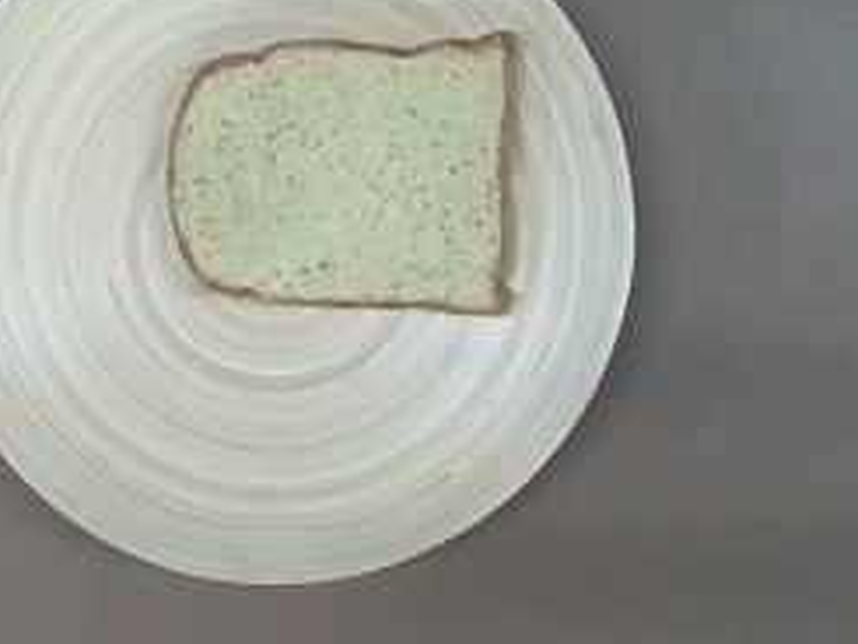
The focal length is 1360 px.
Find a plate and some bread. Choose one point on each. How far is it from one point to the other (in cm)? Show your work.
Plate: at (239, 442), depth ≈ 62.5 cm
Bread: at (334, 166), depth ≈ 58.3 cm
Difference in the image plane ≈ 12.5 cm
Depth difference = 62.5 - 58.3 = 4.2 cm
Straight-line distance = √(difference in the image plane² + depth difference²) = √(12.5² + 4.2²) = 13.2 cm
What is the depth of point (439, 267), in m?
0.587
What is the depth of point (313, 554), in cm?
63.0
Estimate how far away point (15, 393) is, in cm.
61.7
